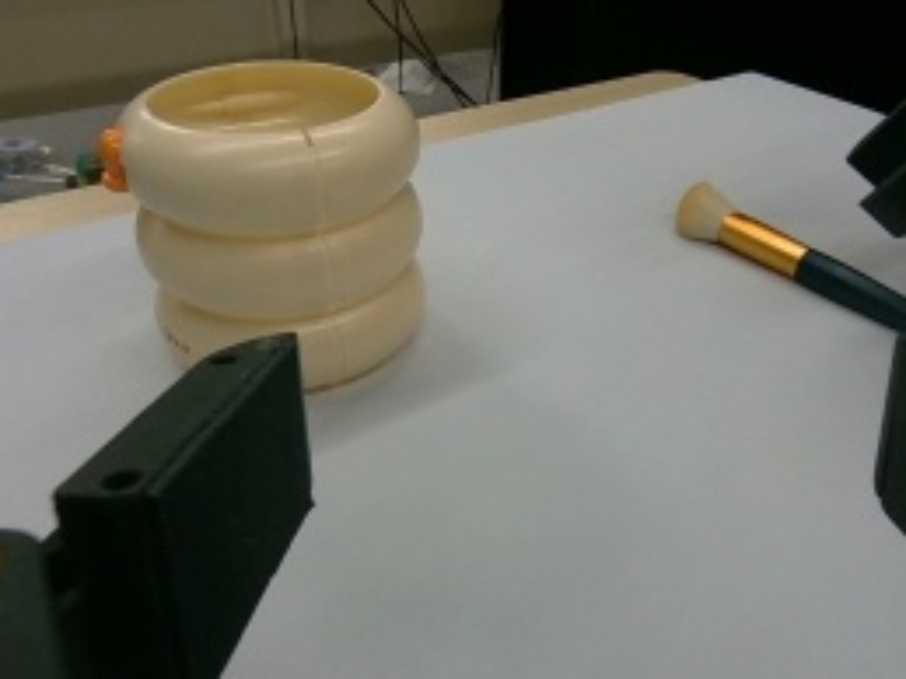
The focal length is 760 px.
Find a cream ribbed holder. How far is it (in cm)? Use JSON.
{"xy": [271, 145], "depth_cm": 22.7}
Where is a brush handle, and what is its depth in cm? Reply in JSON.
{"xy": [827, 274], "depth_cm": 35.0}
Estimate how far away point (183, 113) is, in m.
0.27
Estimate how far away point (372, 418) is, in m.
0.27
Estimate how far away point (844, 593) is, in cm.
21.8
